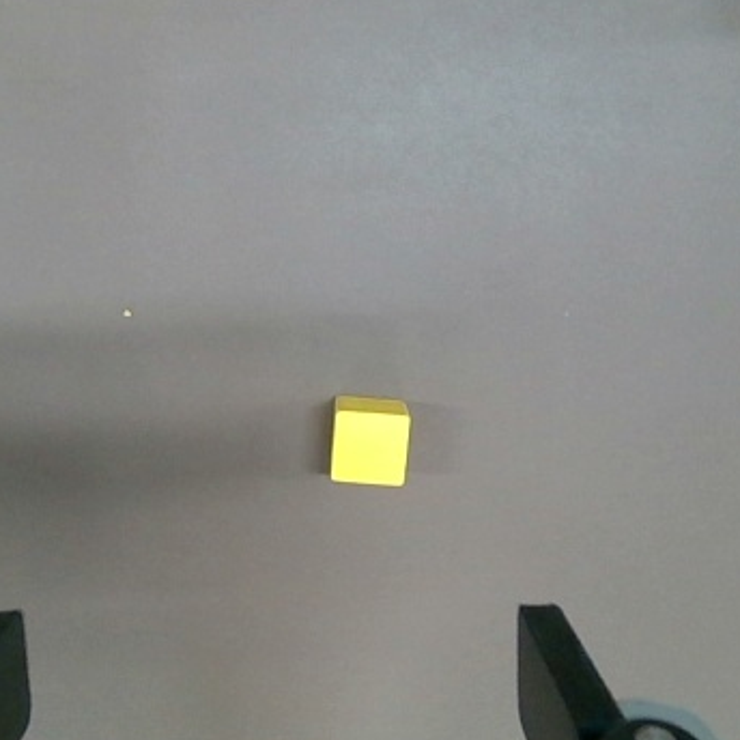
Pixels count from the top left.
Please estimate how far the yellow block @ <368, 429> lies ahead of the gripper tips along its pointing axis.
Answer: The yellow block @ <368, 429>: 38.1 cm.
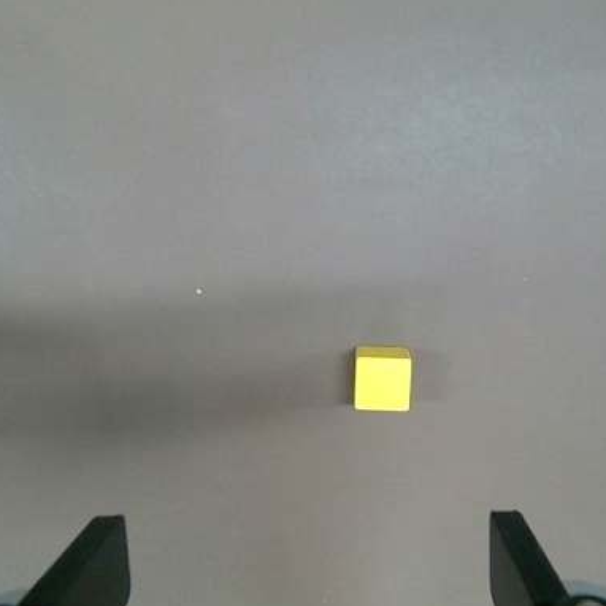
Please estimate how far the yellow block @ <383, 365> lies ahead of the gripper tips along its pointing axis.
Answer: The yellow block @ <383, 365>: 37.8 cm.
